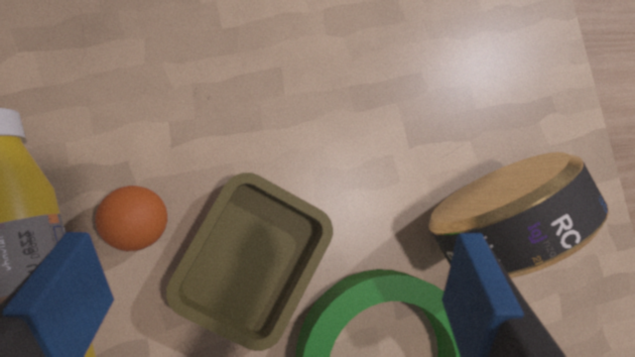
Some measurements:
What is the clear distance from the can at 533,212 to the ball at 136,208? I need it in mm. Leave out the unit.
143
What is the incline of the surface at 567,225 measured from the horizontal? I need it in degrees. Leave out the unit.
7
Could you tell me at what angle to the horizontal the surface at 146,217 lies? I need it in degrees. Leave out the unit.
36
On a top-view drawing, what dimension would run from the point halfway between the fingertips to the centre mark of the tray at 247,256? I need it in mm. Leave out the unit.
13
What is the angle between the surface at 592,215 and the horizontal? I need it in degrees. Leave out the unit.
15
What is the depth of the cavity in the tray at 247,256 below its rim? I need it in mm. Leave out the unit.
15
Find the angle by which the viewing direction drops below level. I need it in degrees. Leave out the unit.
79
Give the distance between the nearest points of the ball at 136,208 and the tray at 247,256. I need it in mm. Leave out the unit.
16
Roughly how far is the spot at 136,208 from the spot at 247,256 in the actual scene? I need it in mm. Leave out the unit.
67
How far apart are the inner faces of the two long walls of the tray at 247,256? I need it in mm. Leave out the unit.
55
